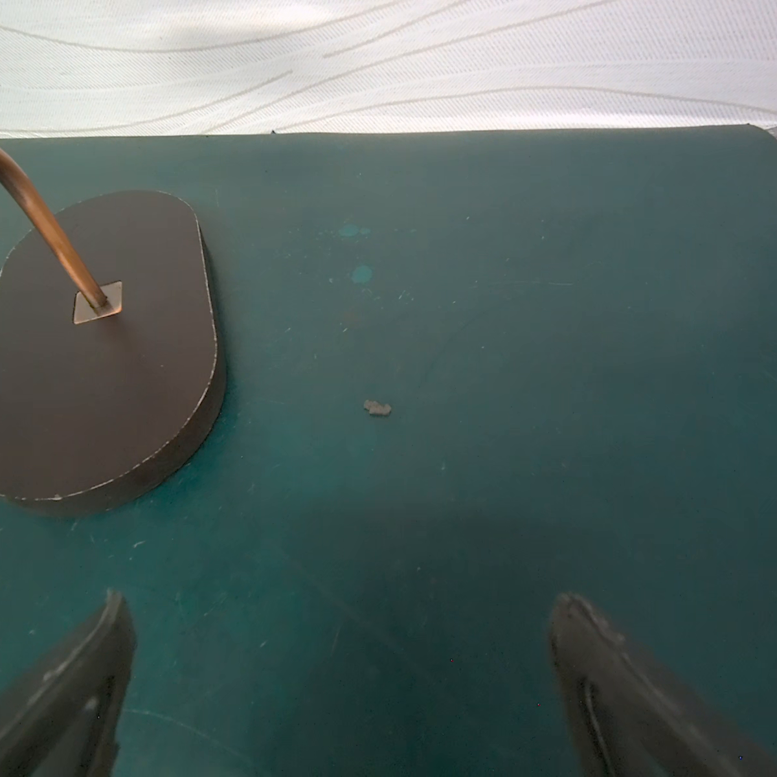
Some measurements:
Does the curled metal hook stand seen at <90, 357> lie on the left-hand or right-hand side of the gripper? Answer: left
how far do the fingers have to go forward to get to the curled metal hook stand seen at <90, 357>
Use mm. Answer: about 143 mm
